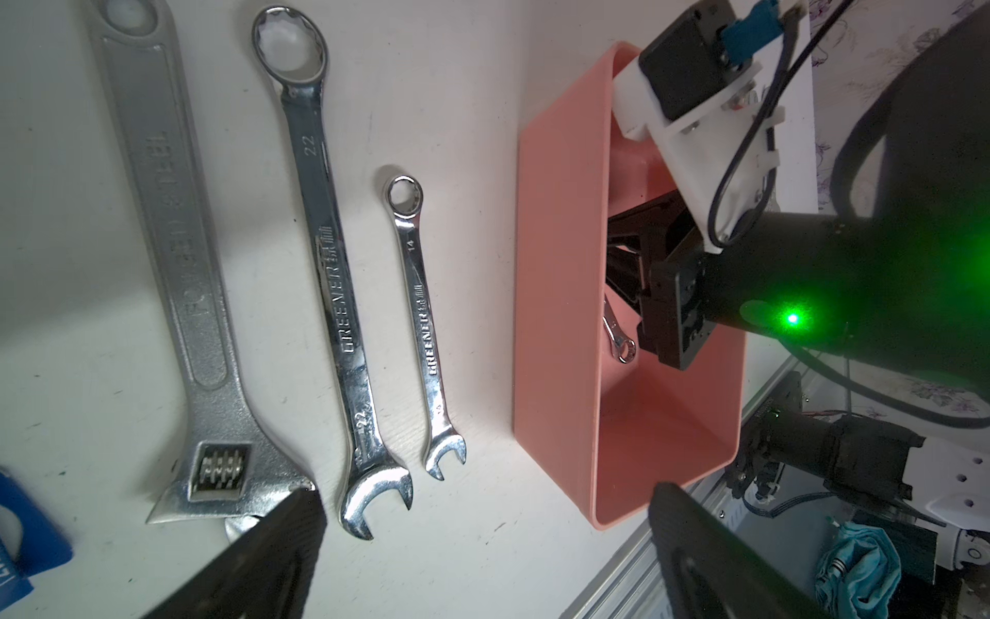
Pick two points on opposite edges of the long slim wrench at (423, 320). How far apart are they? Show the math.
Real span ≈ 16.1 cm
Edges: (402, 175), (444, 453)
Apparent span = √((444 − 402)² + (453 − 175)²) = 281 px
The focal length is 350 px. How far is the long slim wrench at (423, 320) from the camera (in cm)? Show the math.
Depth = focal length × real span ÷ apparent span = 350 × 16.1 ÷ 281 = 20.1 cm
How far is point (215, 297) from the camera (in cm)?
15.6
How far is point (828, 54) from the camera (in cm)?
52.1
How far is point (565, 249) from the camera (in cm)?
18.9
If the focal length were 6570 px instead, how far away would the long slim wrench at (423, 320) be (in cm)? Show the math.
Depth = focal length × real span ÷ apparent span = 6570 × 16.1 ÷ 281 = 376.4 cm
